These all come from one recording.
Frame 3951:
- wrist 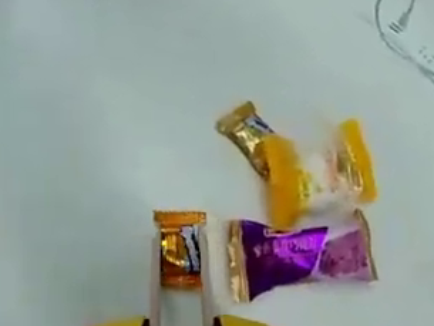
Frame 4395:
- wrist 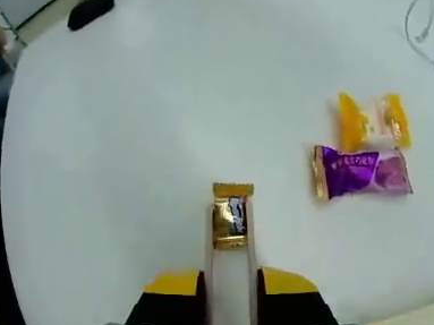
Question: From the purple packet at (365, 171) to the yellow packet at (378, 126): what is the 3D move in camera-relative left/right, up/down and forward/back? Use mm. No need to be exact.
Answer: 23mm right, 35mm up, 15mm forward

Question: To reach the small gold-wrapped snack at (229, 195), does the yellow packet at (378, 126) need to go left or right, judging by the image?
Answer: left

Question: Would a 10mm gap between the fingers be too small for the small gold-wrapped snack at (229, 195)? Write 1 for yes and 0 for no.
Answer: 1

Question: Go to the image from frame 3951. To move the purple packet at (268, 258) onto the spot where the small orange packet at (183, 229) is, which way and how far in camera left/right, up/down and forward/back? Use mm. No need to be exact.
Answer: 42mm left, 14mm up, 8mm forward

